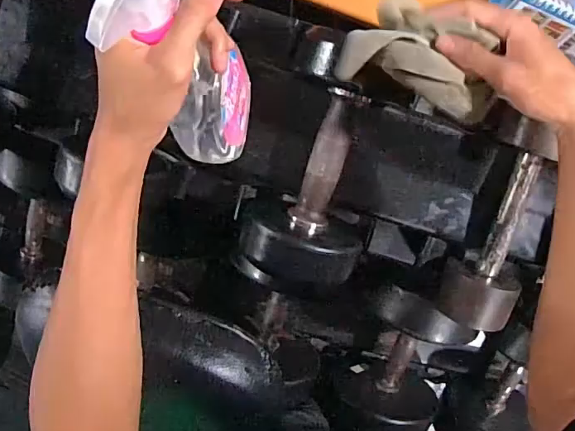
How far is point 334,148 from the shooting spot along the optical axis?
0.483 meters

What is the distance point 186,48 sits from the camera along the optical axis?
24.6 cm

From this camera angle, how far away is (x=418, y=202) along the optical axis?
0.538 metres

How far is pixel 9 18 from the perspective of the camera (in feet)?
1.689

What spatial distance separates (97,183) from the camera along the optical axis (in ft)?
0.917

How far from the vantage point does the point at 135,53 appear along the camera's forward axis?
0.249m

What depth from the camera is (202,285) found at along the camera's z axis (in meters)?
0.873

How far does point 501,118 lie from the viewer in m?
0.499
